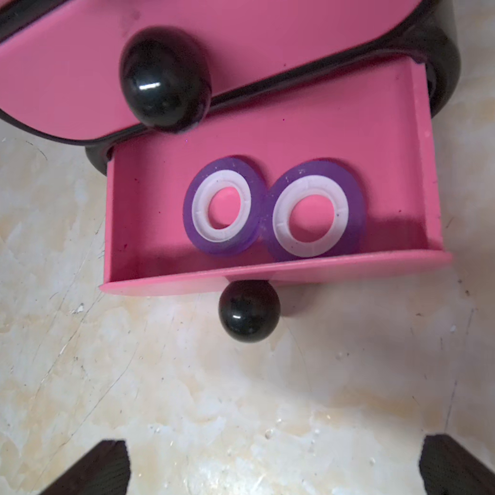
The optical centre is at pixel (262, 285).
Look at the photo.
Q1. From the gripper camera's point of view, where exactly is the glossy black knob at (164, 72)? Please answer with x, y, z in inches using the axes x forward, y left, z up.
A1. (4.2, 1.4, 2.6)

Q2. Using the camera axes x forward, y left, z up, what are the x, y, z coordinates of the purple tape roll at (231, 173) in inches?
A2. (7.3, 0.9, 2.3)

